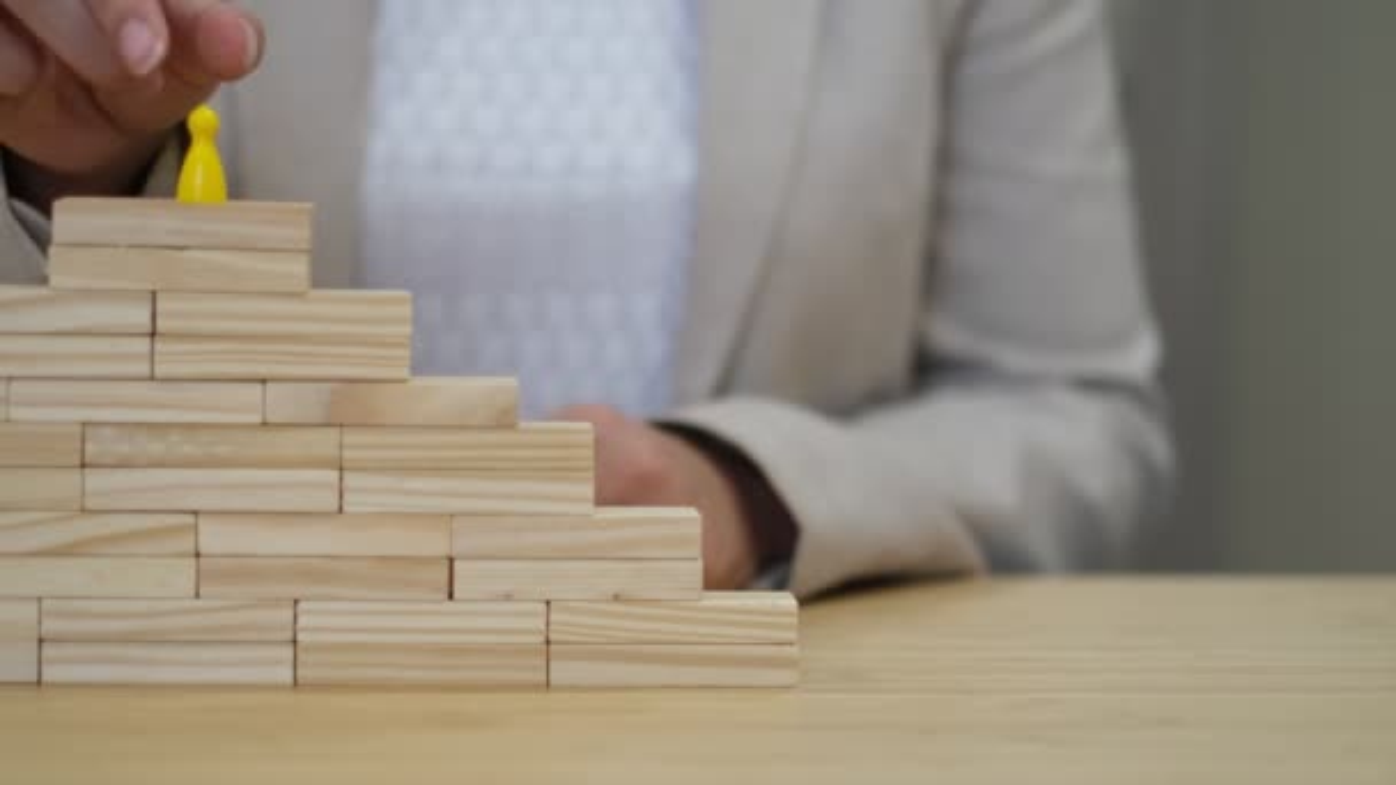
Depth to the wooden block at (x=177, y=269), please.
I'd estimate 69.9 centimetres.
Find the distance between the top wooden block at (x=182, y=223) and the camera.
About 69.8 centimetres.
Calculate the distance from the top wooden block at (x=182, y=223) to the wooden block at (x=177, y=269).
Just about 1.3 centimetres.
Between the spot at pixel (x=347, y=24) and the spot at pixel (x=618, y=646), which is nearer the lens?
That's the spot at pixel (x=618, y=646).
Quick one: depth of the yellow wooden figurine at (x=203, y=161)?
71.5 centimetres.
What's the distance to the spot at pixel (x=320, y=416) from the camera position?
The depth is 70.2 centimetres.
